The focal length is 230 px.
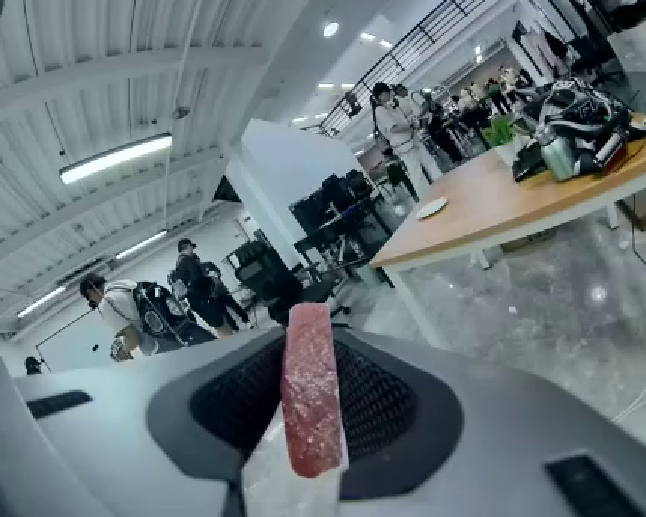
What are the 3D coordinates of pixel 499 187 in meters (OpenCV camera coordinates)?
(0.616, -0.224, 0.660)

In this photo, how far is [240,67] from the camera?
1.97 m

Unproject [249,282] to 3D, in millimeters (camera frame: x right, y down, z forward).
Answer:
(-706, 243, 2143)

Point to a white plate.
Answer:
[431, 207]

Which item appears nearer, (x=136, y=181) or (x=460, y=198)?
(x=460, y=198)

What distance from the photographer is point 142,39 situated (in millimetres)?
954

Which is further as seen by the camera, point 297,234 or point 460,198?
point 297,234

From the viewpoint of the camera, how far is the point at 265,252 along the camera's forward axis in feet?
7.75

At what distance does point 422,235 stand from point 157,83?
8.505 ft

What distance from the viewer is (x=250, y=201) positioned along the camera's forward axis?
3.79 m

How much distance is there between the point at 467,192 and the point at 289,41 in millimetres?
2360

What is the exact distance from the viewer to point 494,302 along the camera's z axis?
50.55 inches

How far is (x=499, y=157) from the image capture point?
904 mm

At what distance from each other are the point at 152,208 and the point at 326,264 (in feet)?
12.11

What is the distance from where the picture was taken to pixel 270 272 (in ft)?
7.57

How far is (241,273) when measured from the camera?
84.25 inches

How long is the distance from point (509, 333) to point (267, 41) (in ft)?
10.54

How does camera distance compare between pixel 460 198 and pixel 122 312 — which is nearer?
pixel 460 198
